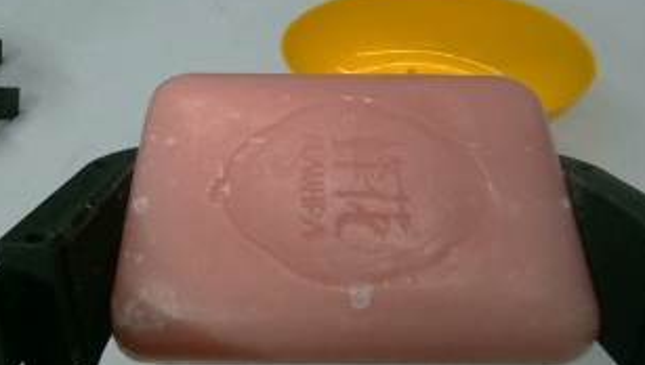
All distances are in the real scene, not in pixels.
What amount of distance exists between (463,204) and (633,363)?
3.5 cm

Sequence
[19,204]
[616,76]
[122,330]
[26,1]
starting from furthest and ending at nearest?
[26,1] → [19,204] → [616,76] → [122,330]

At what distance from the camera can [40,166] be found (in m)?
0.283

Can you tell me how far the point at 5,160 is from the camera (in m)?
0.294

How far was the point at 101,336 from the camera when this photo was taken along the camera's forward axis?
2.96 inches

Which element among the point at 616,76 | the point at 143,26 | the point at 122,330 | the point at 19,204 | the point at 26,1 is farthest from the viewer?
the point at 26,1

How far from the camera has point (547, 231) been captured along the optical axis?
0.079m

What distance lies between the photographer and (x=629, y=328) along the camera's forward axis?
0.074 m

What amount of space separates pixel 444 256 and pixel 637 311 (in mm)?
29

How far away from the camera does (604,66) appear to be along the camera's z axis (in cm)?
23.0

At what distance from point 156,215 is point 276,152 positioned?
23 millimetres

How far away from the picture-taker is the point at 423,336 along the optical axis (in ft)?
0.236

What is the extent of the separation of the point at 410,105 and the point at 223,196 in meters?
0.038

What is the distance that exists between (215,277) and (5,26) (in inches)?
17.51

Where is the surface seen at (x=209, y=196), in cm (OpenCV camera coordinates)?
(-1.9, 0.2, 7.7)

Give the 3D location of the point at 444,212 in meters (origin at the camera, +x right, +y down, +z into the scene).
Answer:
(0.020, 0.005, 0.078)

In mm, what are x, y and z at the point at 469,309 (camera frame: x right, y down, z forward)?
(23, 20, 73)

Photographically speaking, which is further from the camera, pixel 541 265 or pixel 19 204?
pixel 19 204

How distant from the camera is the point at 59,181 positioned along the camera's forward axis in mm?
272

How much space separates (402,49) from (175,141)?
169mm

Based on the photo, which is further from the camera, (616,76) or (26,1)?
(26,1)

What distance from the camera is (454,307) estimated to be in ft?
0.238
